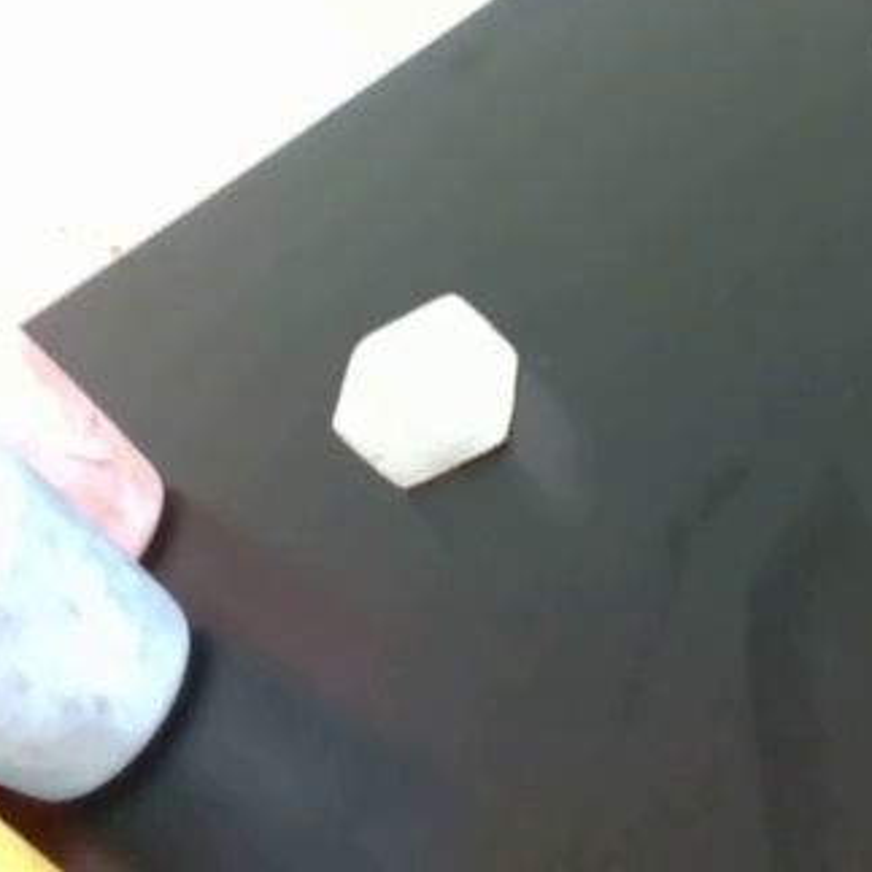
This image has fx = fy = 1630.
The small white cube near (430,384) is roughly 5.0 cm across.
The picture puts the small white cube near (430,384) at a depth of 39.2 cm.
